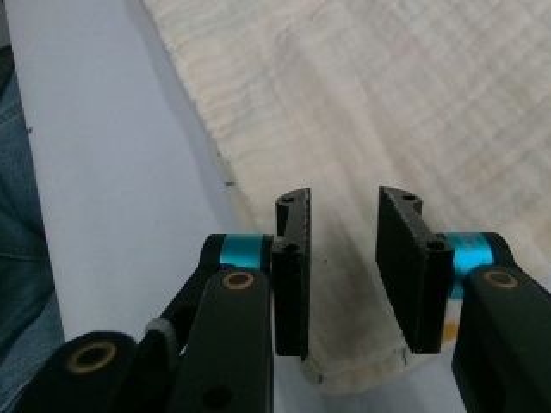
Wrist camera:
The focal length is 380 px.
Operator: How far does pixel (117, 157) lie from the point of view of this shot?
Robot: 15.8 centimetres
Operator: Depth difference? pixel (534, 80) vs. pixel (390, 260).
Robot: 2.2 centimetres
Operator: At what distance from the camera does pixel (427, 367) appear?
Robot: 9.8 centimetres
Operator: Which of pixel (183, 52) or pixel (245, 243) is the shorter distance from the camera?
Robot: pixel (245, 243)
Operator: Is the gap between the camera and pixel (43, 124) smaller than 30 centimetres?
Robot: yes
